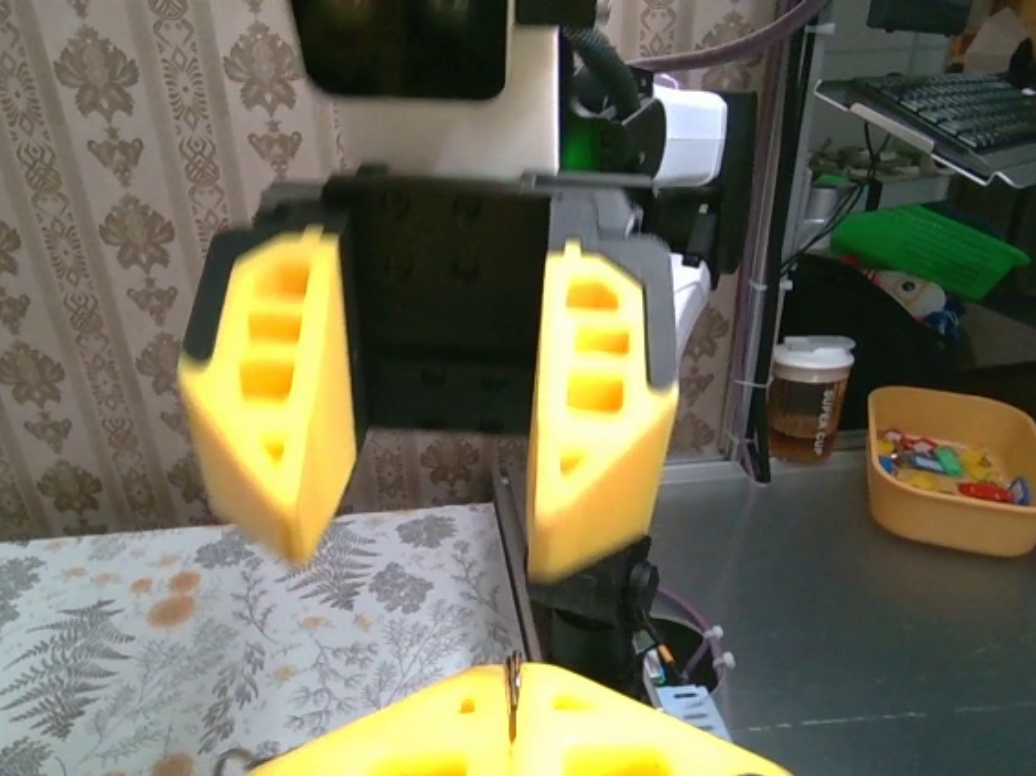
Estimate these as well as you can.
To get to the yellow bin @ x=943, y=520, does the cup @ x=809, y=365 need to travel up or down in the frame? Down
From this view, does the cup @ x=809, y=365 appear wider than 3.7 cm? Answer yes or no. Yes
